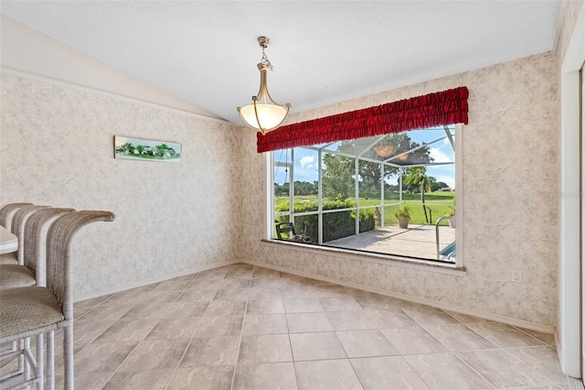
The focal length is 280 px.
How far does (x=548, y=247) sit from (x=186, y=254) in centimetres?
409

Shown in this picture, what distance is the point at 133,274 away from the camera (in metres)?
3.51

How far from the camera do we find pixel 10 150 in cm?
267

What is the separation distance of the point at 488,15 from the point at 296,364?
284 centimetres

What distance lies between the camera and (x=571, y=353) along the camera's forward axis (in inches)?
69.3

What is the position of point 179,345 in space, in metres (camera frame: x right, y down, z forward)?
(-0.88, 1.17, 2.14)

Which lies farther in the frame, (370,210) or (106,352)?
(370,210)

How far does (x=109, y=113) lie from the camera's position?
3.31 meters

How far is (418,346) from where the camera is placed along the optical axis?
2090 mm

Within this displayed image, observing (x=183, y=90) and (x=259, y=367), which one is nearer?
(x=259, y=367)

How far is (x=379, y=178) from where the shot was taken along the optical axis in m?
3.84

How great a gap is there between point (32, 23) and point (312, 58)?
2751 mm

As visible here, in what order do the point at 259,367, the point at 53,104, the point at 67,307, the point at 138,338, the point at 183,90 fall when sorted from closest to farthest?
the point at 67,307 → the point at 259,367 → the point at 138,338 → the point at 53,104 → the point at 183,90

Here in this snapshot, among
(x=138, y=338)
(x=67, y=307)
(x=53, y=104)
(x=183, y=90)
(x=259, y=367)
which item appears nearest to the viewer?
(x=67, y=307)

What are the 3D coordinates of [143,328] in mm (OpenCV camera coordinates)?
(-1307, 1170, 2420)

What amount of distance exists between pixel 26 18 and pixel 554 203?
501 cm

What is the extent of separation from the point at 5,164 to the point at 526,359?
4678 mm

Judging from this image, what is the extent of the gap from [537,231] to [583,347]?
91 cm

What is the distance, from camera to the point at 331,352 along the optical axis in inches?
79.9

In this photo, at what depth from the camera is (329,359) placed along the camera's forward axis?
76.9 inches

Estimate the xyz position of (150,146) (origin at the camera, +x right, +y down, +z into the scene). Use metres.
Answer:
(-1.89, -0.65, 3.65)

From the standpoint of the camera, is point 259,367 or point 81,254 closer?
point 259,367

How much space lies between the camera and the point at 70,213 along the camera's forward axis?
4.26 feet
